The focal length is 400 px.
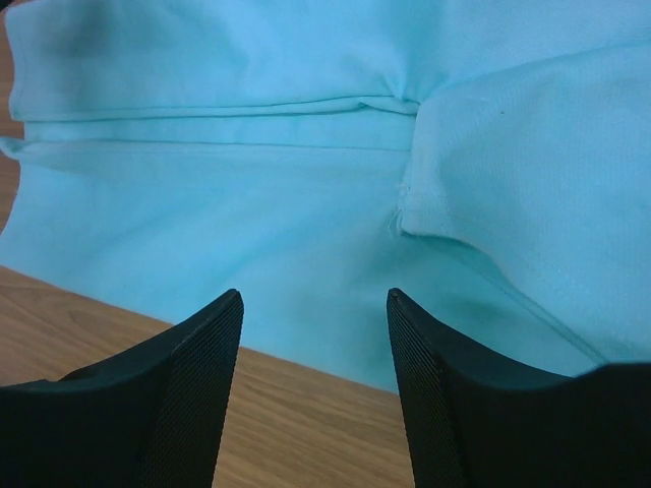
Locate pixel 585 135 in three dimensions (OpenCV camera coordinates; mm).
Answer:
(101, -44, 156)

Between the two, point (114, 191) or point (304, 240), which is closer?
point (304, 240)

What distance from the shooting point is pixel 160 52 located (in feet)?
0.878

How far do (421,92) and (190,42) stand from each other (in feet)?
0.525

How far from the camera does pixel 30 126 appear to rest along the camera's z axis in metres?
0.346

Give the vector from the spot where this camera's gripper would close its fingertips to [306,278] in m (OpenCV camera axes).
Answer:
(-0.006, -0.002, 0.069)

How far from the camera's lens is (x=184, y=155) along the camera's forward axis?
256 mm

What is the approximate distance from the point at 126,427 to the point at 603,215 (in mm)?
173

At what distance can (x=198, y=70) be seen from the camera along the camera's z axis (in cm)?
25.1

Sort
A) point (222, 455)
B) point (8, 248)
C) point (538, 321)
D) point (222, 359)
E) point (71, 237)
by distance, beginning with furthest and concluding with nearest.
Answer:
point (8, 248) → point (71, 237) → point (222, 455) → point (538, 321) → point (222, 359)

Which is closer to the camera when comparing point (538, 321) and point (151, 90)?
point (538, 321)

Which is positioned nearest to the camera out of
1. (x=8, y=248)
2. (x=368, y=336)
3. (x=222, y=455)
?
(x=368, y=336)

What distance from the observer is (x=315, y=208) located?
0.213 m

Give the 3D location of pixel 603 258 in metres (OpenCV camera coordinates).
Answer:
(0.109, 0.005, 0.156)

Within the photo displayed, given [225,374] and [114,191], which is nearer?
[225,374]

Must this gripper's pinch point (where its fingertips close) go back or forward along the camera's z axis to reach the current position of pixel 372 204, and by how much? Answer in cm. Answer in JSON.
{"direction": "forward", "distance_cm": 4.8}

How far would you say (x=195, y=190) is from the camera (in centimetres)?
25.0

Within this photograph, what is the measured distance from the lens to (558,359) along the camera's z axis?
0.163m

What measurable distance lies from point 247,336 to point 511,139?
174 mm

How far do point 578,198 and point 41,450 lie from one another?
180 millimetres

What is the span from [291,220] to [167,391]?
0.481 feet

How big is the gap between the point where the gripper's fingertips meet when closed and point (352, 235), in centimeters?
6.3

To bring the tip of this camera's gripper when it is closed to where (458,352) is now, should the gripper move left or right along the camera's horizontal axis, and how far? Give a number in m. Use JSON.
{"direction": "right", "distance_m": 0.035}

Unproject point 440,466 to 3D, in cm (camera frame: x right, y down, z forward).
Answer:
(2.3, 4.6, 8.2)

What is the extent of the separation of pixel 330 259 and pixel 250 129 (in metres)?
0.091

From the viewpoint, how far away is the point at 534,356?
168 millimetres

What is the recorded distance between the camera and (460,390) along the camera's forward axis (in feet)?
0.226
